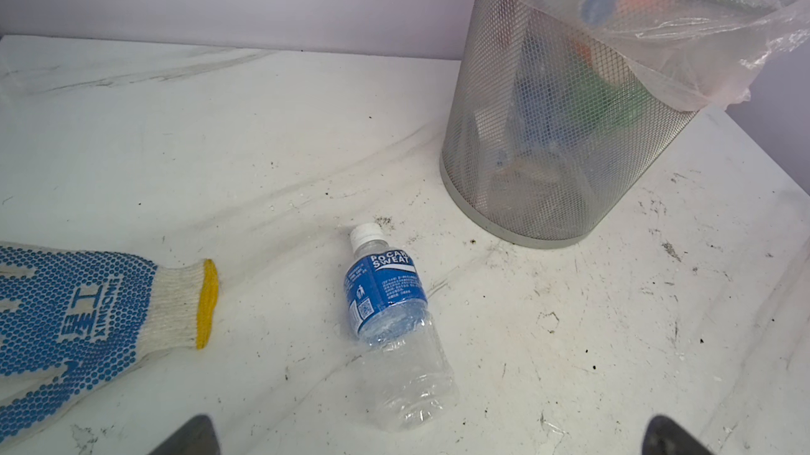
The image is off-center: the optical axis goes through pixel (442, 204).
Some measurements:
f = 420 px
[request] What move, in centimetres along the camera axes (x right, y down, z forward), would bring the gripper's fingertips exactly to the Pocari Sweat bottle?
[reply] (-3.5, 0.7, 24.0)
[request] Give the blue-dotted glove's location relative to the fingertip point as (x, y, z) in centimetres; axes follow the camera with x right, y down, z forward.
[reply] (-28.5, 2.9, 22.8)
